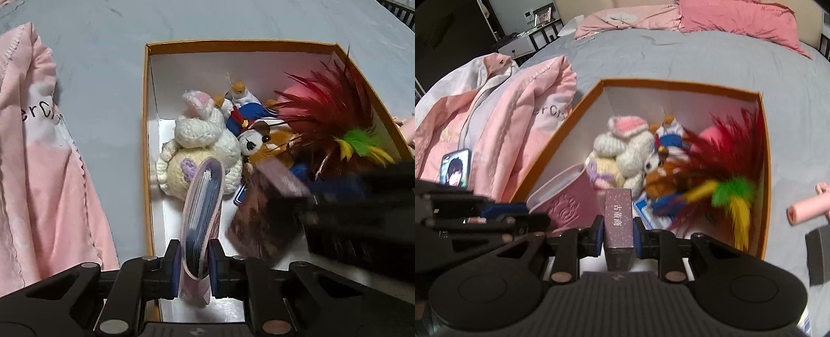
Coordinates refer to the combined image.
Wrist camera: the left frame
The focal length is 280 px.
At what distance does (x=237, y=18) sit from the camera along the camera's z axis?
53.5cm

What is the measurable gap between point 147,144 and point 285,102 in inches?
5.86

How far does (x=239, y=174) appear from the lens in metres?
0.27

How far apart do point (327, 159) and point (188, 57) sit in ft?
0.55

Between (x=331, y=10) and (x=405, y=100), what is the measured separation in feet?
1.23

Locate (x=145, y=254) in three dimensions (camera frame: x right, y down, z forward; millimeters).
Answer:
(-60, 83, 254)

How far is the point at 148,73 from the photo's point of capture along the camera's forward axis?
24.5 cm

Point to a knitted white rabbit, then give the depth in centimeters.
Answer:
(202, 140), 23.9 centimeters

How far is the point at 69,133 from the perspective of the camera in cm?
32.2

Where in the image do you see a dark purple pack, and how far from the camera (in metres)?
[265, 214], 0.193 metres

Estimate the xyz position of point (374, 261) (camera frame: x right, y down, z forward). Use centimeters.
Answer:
(6.4, 3.4, 8.7)

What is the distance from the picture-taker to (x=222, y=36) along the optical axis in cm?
48.1

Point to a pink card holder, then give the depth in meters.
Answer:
(202, 207), 0.149 meters

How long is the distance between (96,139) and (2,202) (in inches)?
6.70

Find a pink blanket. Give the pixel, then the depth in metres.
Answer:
(23, 155), 0.221 metres

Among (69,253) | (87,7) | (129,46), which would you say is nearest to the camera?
(69,253)

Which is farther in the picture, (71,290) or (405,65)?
(405,65)

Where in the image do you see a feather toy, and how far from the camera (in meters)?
(332, 117), 0.244 meters

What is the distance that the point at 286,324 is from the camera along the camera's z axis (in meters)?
0.06

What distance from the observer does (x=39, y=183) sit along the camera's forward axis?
0.763ft

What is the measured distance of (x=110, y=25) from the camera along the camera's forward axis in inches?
19.73

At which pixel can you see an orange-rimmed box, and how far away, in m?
(145,140), 0.194 m

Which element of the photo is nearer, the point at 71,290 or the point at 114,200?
the point at 71,290
